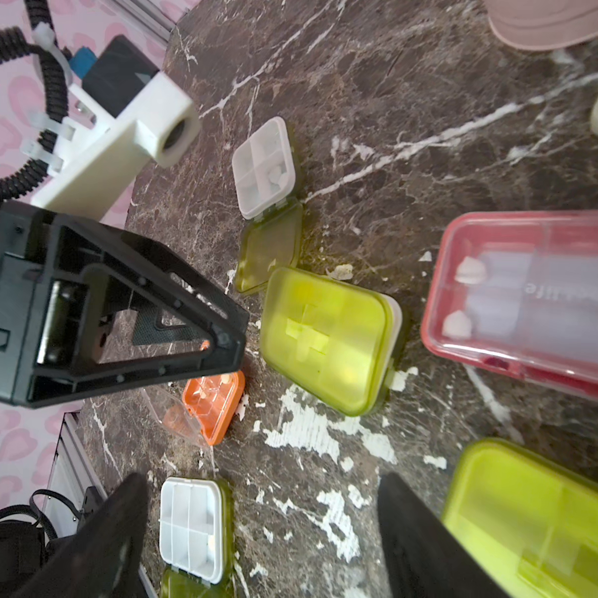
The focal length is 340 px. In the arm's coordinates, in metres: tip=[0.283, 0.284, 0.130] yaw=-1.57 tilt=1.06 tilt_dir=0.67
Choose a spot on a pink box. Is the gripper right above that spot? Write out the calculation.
Pink box: at (590, 309)
Where the gripper would land: (436, 454)
Gap right in the picture ≈ 0.072 m
Gap up in the picture ≈ 0.055 m
Picture right, in the arm's axes = (cos(yaw), sin(yaw)) = (cos(-1.57), sin(-1.57)) = (0.001, -1.000)
Picture up, in the arm's axes = (-sin(yaw), cos(yaw)) = (1.000, 0.001)
Move = gap right × picture right + gap up × picture up = 0.072 × (0.001, -1.000) + 0.055 × (1.000, 0.001) = (0.055, -0.072) m
Goal = tip + move = (0.283, 0.284) + (0.055, -0.072) = (0.338, 0.212) m
Distance to move = √(0.055² + (-0.072)²) = 0.091 m
Lined up (within 0.02 m)? 0.091 ≥ 0.02, so no
